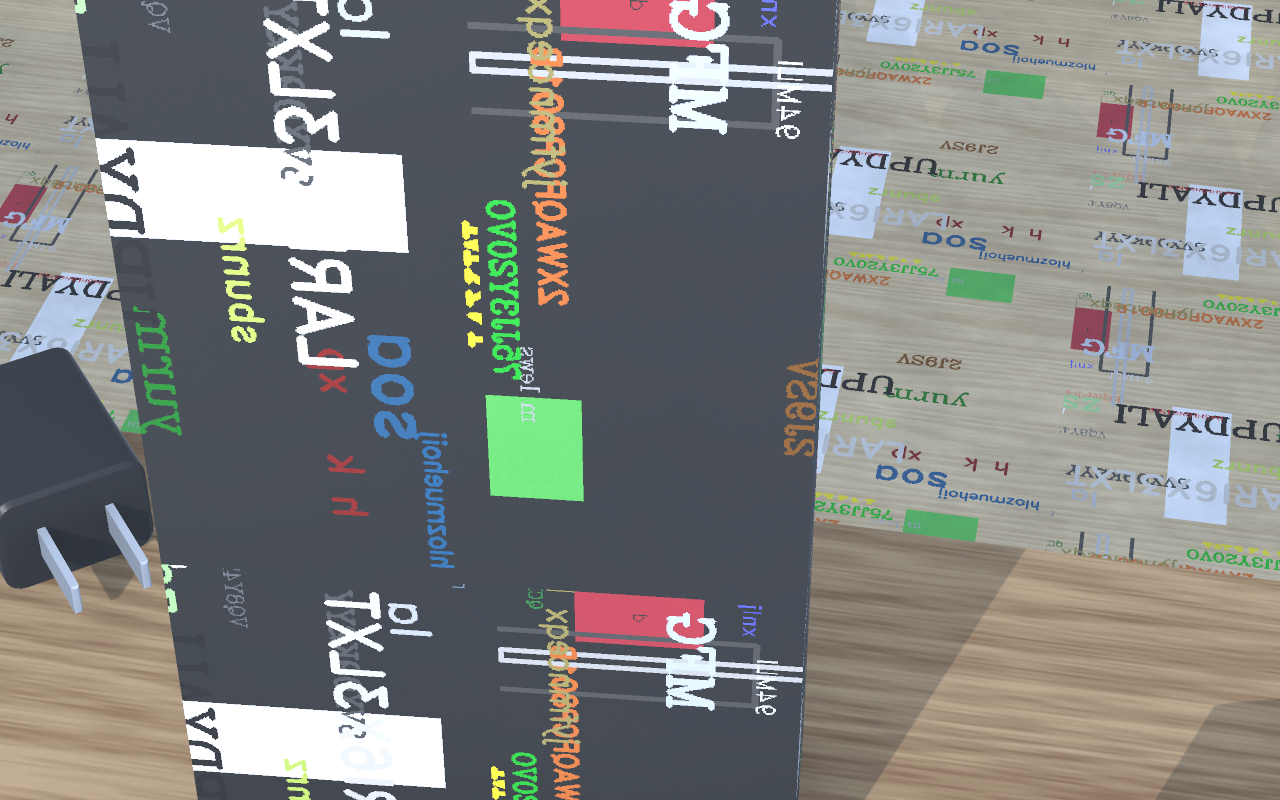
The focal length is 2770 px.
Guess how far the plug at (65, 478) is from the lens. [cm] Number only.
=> 49
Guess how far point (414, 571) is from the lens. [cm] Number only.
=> 40
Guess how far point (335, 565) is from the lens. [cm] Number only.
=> 40
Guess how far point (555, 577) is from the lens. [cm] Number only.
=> 40
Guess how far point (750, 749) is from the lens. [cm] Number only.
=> 42
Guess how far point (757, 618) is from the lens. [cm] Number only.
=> 40
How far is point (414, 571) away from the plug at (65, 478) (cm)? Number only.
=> 11
